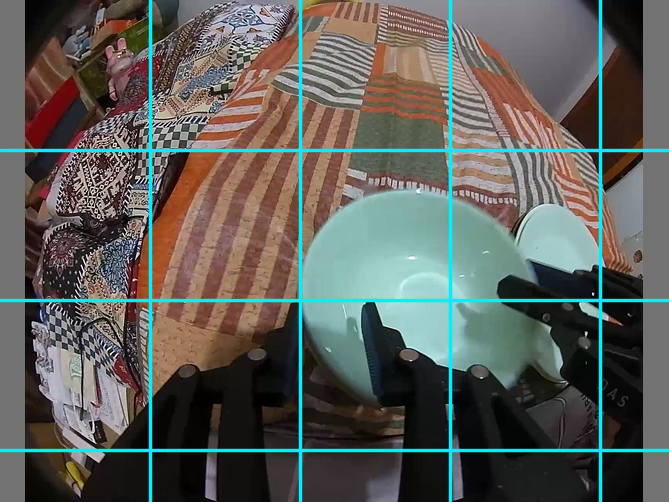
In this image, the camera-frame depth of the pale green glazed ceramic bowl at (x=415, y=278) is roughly 15.0 centimetres.
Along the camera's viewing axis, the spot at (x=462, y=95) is 28.0 centimetres out.
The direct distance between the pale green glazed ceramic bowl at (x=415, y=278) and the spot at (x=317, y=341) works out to 8.6 centimetres.
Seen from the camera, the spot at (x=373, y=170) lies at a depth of 22.9 centimetres.
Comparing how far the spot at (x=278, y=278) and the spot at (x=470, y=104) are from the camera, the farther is the spot at (x=470, y=104).
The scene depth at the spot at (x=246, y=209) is 18.0 centimetres.
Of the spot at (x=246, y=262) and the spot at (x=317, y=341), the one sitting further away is the spot at (x=246, y=262).
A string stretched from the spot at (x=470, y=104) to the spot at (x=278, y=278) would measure 36.4 centimetres.
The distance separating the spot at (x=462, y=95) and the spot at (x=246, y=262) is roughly 38.9 centimetres.
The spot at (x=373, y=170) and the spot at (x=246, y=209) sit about 13.0 centimetres from each other.
